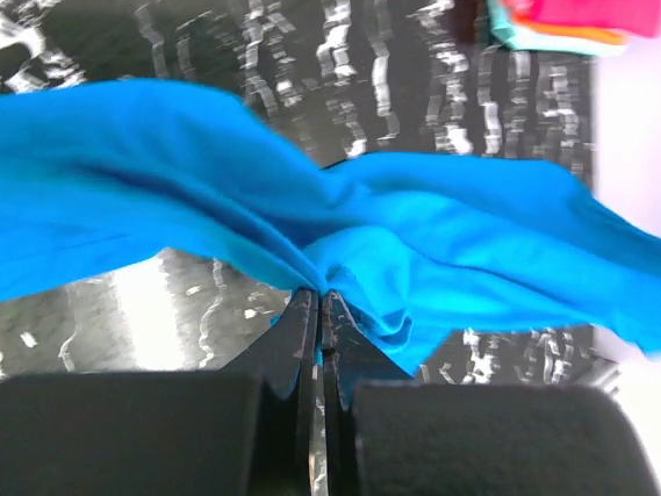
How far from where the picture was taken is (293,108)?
34.1 cm

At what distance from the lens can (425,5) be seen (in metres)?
0.397

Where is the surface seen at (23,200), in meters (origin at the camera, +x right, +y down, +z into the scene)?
(-0.154, -0.024, 0.224)

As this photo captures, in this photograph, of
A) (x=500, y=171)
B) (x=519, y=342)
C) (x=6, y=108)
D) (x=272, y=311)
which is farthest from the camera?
(x=519, y=342)

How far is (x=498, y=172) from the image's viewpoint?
17.65 inches

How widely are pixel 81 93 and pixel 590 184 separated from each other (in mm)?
593

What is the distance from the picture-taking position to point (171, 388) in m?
0.033

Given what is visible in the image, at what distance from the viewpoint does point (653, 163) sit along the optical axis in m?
0.593

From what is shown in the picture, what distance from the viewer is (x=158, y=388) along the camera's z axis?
3.3 cm

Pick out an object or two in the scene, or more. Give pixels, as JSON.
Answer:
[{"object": "cloth", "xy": [418, 236]}]

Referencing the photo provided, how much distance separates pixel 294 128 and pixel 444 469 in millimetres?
333

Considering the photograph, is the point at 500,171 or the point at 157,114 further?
the point at 500,171

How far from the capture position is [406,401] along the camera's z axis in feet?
0.108

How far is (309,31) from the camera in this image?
339mm

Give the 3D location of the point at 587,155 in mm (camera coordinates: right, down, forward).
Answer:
(330, -120, 578)

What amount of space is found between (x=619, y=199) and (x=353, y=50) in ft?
1.596

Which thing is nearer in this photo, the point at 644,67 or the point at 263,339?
the point at 263,339

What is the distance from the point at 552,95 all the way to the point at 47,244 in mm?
526
